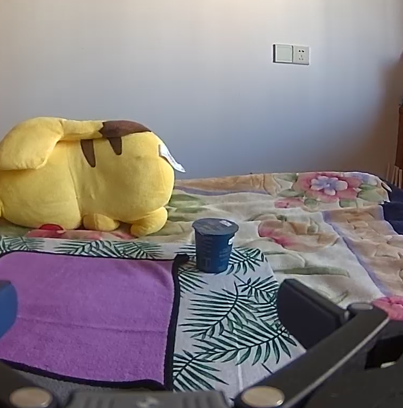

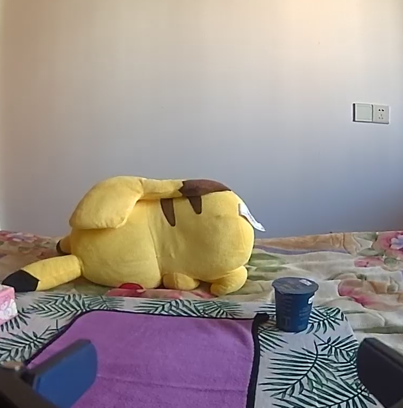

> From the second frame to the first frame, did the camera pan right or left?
right
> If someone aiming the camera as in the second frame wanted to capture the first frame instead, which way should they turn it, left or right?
right
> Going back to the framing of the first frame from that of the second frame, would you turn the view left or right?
right
